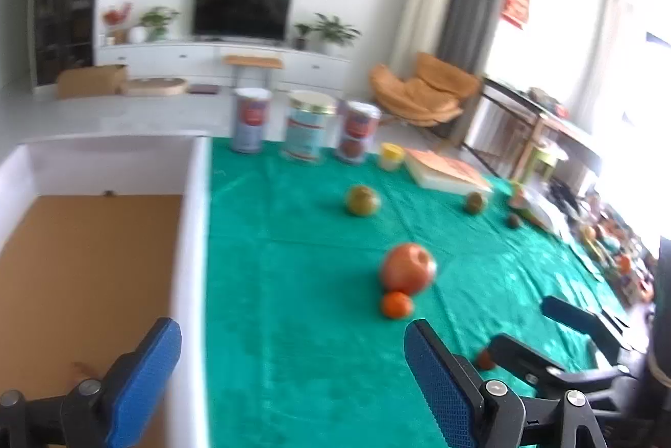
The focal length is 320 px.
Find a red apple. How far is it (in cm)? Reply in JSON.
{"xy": [409, 267], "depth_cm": 35.2}
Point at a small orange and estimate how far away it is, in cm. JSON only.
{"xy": [395, 304], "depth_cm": 34.4}
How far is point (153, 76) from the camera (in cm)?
242.0
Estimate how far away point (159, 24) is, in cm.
220.2
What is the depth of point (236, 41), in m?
2.46
